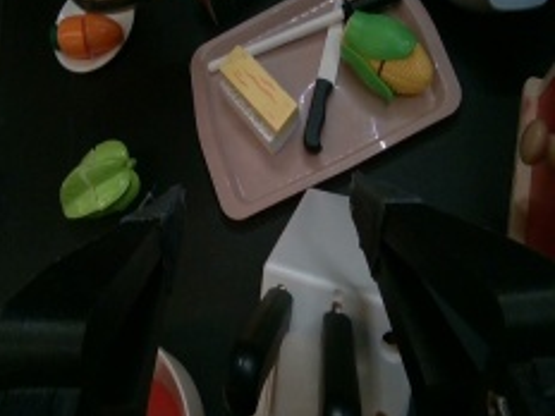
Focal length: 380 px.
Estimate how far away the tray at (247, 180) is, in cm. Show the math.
Real size ≈ 22.0 cm
Opposite edges: (202, 141), (431, 27)
Apparent size = sqrt((431 - 202)^2 + (141 - 27)^2) = 256 px
Distance from the camera = focal length * real size / apparent size = 380 * 22.0 / 256 = 32.7 cm
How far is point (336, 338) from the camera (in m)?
0.145
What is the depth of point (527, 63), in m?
0.316
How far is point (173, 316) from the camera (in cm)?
30.0
